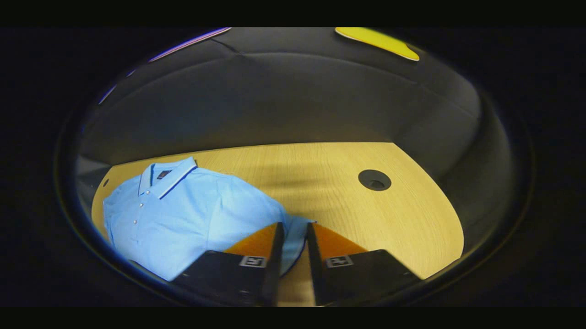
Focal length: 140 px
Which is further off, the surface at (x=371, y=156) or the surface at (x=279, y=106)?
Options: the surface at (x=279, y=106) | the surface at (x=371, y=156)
the surface at (x=371, y=156)
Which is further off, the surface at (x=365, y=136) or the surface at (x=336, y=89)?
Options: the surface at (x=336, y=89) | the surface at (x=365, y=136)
the surface at (x=365, y=136)
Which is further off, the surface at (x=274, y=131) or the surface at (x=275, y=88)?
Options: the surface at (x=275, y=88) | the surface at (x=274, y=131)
the surface at (x=274, y=131)
